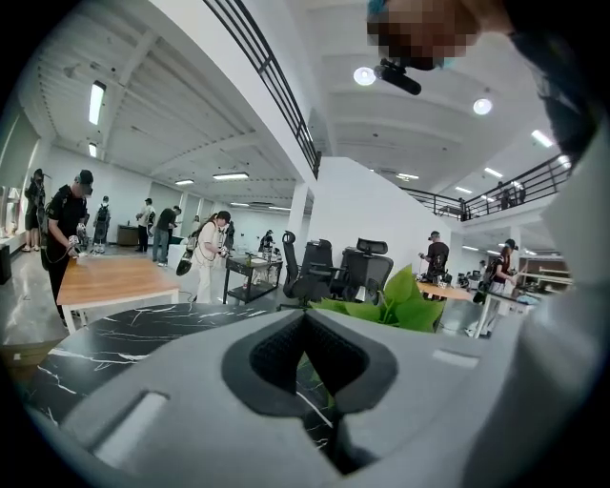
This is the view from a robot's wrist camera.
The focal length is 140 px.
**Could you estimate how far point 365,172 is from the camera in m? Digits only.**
3.89

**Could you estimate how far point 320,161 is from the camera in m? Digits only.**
4.24

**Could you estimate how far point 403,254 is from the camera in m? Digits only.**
3.54

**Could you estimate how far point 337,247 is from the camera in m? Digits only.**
3.90

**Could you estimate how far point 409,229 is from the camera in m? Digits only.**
3.54

